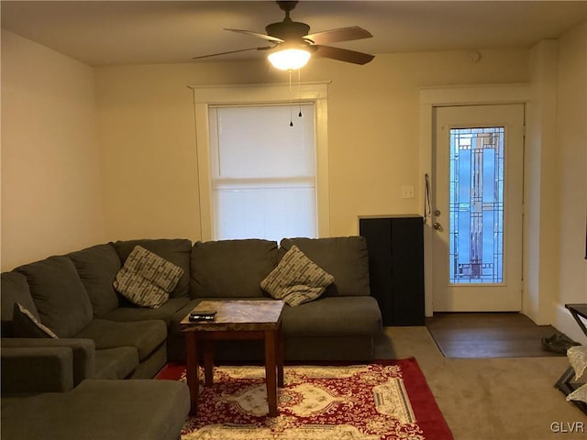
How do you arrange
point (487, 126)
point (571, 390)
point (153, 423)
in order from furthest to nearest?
point (487, 126), point (571, 390), point (153, 423)

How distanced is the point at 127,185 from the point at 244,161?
47.3 inches

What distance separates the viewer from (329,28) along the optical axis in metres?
3.76

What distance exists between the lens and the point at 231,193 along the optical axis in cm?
489

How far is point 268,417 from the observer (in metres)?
2.86

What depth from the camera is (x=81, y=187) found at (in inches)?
178

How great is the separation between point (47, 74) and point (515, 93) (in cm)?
410

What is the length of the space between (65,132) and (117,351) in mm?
2251

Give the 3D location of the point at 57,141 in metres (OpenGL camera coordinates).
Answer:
(-1.98, 0.66, -4.12)

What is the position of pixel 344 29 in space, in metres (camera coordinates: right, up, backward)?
(0.29, 1.09, -2.81)

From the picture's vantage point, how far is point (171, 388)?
2344 mm

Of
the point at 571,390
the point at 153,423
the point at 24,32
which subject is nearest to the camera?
the point at 153,423

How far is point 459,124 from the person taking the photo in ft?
15.3

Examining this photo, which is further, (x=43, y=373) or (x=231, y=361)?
(x=231, y=361)

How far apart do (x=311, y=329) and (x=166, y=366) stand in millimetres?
1123

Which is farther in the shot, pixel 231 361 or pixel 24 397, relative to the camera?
pixel 231 361

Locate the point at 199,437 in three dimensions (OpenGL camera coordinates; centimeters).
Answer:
(-51, -118, -267)

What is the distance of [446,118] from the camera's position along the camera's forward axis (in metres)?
4.68

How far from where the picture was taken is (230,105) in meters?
4.79

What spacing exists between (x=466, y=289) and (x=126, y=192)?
3.51 m

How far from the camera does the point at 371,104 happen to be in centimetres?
468

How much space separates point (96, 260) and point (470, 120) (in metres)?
3.56

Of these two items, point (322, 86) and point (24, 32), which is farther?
point (322, 86)
